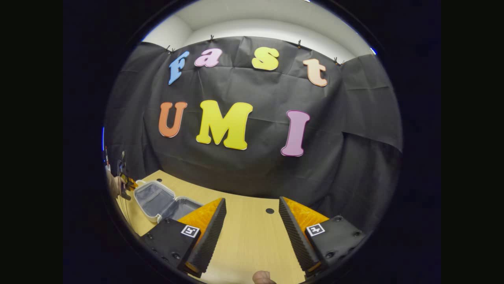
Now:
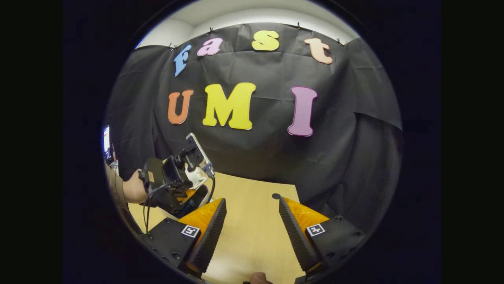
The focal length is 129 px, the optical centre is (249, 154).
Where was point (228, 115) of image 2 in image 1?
[223, 134]
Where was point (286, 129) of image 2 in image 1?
[280, 150]
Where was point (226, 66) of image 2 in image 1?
[224, 82]
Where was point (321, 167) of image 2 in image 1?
[308, 183]
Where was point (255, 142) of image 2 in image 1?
[248, 162]
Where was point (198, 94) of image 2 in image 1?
[192, 108]
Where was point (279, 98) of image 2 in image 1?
[274, 120]
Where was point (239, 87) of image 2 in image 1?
[237, 107]
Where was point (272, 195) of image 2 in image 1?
[266, 210]
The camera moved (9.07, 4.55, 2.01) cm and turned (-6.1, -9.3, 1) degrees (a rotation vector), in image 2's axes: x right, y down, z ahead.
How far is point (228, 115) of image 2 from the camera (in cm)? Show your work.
In image 1: (223, 134)
Lens distortion: too large to triangulate
Depth by eye ≈ 76.9 cm
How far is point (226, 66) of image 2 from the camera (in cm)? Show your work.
In image 1: (224, 82)
Lens distortion: too large to triangulate
Depth by eye ≈ 67.1 cm
